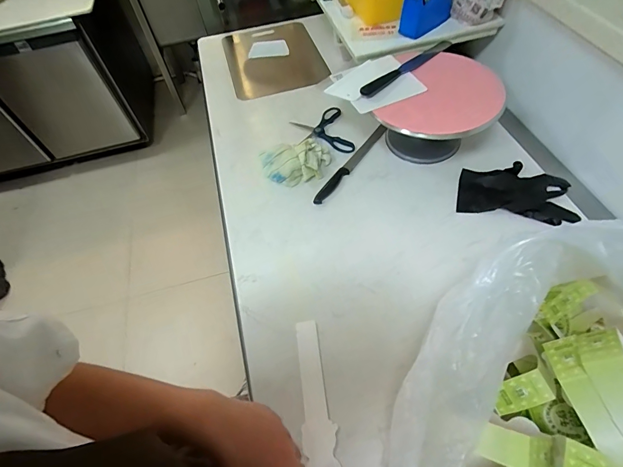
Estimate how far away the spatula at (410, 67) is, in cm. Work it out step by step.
Edges: (360, 95), (450, 42)
True span ≈ 23.7 cm
Apparent span = √((450 − 360)² + (95 − 42)²) = 104 px
Focal length ≈ 350 px
Distance = focal length × true span / apparent span = 350 × 23.7 / 104 = 79.8 cm
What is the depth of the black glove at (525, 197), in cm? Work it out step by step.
Edges: (456, 201), (580, 218)
True span ≈ 27.0 cm
Apparent span = √((580 − 456)² + (218 − 201)²) = 125 px
Distance = focal length × true span / apparent span = 350 × 27.0 / 125 = 75.6 cm
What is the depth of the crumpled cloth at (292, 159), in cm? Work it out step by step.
Edges: (263, 173), (329, 151)
True span ≈ 16.8 cm
Apparent span = √((329 − 263)² + (173 − 151)²) = 70 px
Distance = focal length × true span / apparent span = 350 × 16.8 / 70 = 84.0 cm
